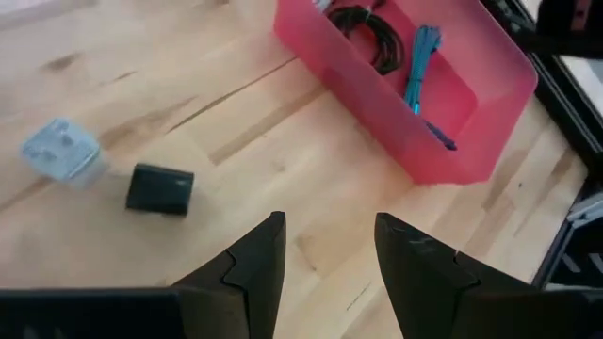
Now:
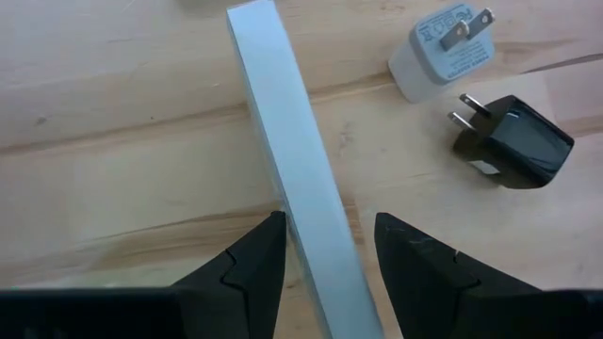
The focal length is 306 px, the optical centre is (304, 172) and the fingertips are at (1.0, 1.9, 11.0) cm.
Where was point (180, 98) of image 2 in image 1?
out of view
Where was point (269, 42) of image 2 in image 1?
out of view
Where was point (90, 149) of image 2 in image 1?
out of view
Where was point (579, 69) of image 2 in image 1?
[208, 115]
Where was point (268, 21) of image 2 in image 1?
out of view
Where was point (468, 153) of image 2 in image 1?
[133, 210]
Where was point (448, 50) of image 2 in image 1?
[56, 157]
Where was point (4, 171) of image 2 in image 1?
out of view
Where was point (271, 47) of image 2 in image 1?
out of view
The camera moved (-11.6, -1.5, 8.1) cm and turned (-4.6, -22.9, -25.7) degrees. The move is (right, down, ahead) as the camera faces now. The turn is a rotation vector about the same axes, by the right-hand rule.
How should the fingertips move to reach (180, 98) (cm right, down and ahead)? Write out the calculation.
Match in image 1: out of view, so can't triangulate
Depth by eye ≈ 16.8 cm
Right of the camera = (x - centre x) · depth / focal length = (180 - 304) · 16.8 / 306 = -6.8 cm
Down from the camera = (y - centre y) · depth / focal length = (98 - 172) · 16.8 / 306 = -4.1 cm
Offset = (right, down, depth) - fingertips = (-6.8, -4.1, 16.8) - (1.0, 1.9, 11.0) = (-7.8, -6.0, 5.8) cm
Between the fingers? no
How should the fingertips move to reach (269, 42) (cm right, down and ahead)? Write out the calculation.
Match in image 1: out of view, so can't triangulate
Depth by eye ≈ 9.0 cm
Right of the camera = (x - centre x) · depth / focal length = (269 - 304) · 9.0 / 306 = -1.0 cm
Down from the camera = (y - centre y) · depth / focal length = (42 - 172) · 9.0 / 306 = -3.8 cm
Offset = (right, down, depth) - fingertips = (-1.0, -3.8, 9.0) - (1.0, 1.9, 11.0) = (-2.0, -5.7, -2.0) cm
Between the fingers? no
